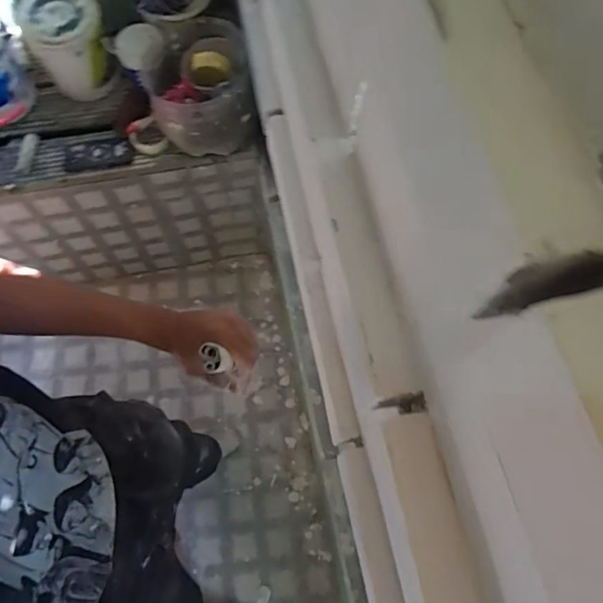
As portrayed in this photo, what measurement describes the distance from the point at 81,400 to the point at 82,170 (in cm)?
75.6

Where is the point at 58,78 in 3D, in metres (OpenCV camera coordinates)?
(-0.585, -0.536, 1.137)

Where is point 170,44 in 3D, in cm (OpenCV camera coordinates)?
(-30.3, -59.0, 109.7)

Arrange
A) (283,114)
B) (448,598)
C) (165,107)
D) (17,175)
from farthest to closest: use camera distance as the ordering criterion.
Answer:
1. (17,175)
2. (165,107)
3. (283,114)
4. (448,598)

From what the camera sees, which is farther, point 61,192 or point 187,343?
point 61,192

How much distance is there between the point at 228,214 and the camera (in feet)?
4.716

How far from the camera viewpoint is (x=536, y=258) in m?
0.188

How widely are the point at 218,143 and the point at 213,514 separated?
1.018 metres

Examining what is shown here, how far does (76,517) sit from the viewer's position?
16.78 inches

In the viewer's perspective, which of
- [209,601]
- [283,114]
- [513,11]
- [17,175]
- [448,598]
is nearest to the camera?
[513,11]

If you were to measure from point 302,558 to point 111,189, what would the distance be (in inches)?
43.91

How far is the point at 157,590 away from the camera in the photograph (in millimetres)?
597

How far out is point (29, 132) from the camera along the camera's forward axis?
45.01 inches

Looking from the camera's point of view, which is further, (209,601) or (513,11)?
(209,601)

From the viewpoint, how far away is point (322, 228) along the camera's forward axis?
2.543 feet

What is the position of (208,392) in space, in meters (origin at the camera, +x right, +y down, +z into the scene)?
(-0.295, 0.286, 1.526)

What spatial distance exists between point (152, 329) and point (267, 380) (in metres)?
1.044

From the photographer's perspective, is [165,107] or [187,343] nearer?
[187,343]

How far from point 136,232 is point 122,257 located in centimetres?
15.3

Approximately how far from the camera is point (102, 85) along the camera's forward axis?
117.8 centimetres

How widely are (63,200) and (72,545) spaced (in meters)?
0.967

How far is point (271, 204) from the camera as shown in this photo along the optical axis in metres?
1.161

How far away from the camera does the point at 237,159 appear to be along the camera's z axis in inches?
47.46
